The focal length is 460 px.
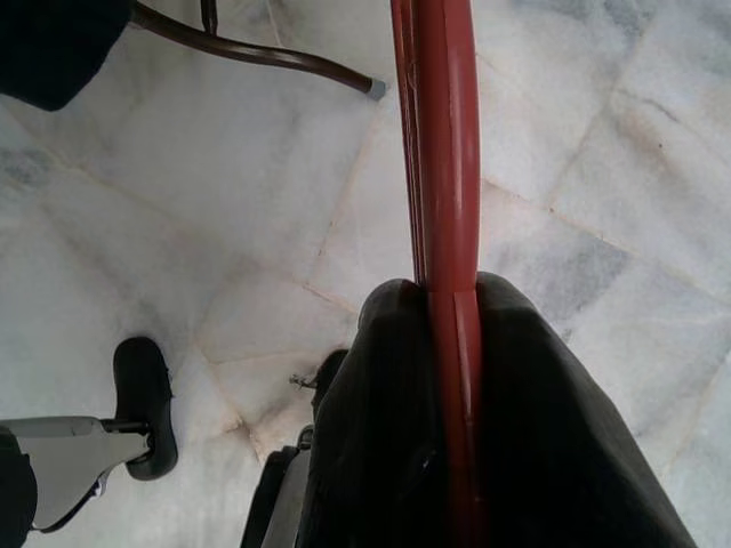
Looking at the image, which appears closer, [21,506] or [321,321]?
[21,506]

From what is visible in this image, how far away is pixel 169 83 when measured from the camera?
62.3 centimetres

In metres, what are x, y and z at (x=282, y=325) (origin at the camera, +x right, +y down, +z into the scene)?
(-0.115, 0.074, 0.619)

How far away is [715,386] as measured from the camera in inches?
25.09

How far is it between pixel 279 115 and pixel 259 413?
406 mm

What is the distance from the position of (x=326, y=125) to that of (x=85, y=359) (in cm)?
45.7

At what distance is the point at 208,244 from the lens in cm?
62.1

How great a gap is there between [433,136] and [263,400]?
604 mm

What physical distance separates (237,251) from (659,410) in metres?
0.624

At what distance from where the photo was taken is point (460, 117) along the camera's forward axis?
0.066m

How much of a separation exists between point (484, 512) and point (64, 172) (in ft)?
2.383

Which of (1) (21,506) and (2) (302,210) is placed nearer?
(1) (21,506)

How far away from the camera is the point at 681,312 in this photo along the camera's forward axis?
2.093 feet

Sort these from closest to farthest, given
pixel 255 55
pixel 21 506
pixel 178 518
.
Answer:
pixel 21 506 < pixel 255 55 < pixel 178 518

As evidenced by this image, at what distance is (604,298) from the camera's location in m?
0.635

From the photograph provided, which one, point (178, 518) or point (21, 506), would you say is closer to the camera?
point (21, 506)

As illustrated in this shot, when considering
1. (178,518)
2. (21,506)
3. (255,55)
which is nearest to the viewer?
(21,506)

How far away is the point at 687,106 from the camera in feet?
2.097

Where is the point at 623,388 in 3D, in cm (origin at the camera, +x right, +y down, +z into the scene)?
(35.5, 16.3, 63.5)

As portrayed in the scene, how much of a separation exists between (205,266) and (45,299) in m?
0.223

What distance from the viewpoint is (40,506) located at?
0.366 metres

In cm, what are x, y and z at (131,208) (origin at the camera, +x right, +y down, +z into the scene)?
(-32.3, -8.6, 62.1)

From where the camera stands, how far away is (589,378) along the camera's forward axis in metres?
0.064
